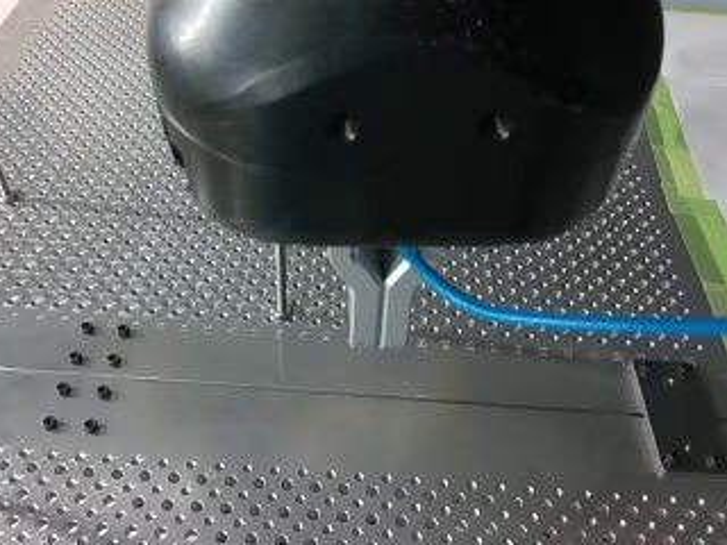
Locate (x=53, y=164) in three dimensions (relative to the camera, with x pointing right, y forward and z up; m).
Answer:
(-0.320, 0.701, 0.112)

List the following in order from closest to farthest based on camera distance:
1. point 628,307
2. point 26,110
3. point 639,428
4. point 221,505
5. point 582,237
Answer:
point 221,505 → point 639,428 → point 628,307 → point 582,237 → point 26,110

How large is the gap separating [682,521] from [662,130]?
1.585 feet

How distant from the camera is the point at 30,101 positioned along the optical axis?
2.543 ft

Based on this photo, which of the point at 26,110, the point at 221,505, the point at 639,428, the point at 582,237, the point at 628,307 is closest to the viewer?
the point at 221,505

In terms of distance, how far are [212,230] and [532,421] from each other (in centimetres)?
33.6

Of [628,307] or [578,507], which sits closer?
[578,507]

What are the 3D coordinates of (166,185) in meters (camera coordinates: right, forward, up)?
(-0.199, 0.693, 0.089)

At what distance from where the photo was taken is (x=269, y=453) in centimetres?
49.7

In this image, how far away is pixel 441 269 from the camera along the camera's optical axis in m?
0.639

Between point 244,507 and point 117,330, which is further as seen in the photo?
point 117,330

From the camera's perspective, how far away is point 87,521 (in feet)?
1.480

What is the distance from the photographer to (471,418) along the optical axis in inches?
20.89

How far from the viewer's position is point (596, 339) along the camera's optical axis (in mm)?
595

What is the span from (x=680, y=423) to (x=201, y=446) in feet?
1.182

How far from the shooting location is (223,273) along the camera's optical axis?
24.26 inches

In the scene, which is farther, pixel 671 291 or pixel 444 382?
pixel 671 291

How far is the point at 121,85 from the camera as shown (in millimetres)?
808

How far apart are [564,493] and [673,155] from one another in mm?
450

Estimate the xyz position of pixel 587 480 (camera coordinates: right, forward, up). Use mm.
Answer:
(160, 503, -149)

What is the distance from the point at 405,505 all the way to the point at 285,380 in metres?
0.134

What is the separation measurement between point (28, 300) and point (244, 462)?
0.807ft

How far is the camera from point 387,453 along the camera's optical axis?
0.504m
